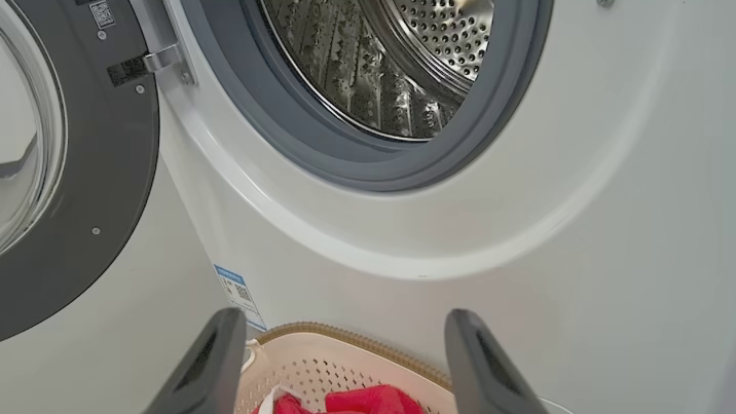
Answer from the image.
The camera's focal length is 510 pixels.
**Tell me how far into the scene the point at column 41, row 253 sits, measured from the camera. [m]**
It's 0.481 meters away.

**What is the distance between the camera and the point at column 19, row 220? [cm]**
Roughly 46.1 centimeters from the viewpoint.

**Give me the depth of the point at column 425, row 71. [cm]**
Roughly 72.6 centimeters from the viewpoint.

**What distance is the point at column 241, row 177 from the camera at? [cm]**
The depth is 56.7 centimeters.

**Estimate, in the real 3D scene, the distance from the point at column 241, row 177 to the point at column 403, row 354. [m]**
Just about 0.263 meters.

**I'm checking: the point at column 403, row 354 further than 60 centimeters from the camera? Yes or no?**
No

